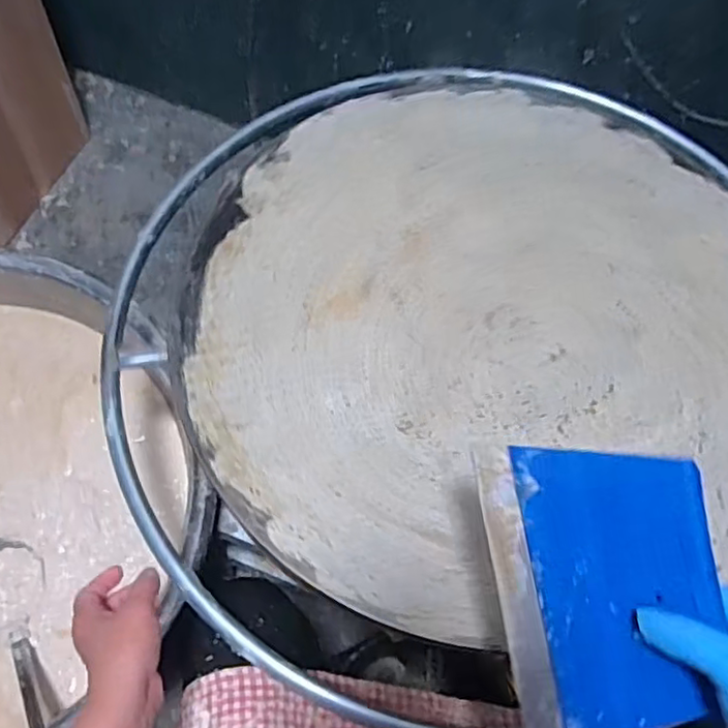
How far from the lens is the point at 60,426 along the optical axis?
775mm

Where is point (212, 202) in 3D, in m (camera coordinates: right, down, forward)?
(-0.151, -0.156, 0.680)

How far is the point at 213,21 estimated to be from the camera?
4.249 ft

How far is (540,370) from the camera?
60.4cm

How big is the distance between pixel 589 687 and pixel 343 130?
562mm

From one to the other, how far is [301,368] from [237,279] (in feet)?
0.364

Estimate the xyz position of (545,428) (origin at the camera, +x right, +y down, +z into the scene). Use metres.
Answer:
(0.153, 0.058, 0.580)

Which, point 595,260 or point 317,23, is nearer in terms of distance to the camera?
point 595,260

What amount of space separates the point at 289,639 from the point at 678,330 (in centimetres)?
45.5

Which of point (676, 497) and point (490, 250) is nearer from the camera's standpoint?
point (676, 497)

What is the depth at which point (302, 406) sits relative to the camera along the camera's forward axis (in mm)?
570

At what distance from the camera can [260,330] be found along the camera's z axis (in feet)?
1.981

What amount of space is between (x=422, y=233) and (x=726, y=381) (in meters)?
0.305

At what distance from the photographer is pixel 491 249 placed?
673 mm

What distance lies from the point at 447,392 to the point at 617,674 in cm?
26.7

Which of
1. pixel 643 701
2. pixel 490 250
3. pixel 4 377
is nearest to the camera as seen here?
pixel 643 701

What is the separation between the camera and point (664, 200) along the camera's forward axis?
716mm

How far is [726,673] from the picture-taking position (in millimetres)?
344

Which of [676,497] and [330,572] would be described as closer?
[676,497]

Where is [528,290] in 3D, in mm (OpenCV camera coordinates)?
(152, -65, 651)

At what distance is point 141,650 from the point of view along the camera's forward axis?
43.4 centimetres

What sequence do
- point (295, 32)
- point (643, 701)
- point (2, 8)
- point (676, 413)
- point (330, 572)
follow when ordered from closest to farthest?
point (643, 701) → point (330, 572) → point (676, 413) → point (2, 8) → point (295, 32)

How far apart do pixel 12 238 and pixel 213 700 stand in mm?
1057
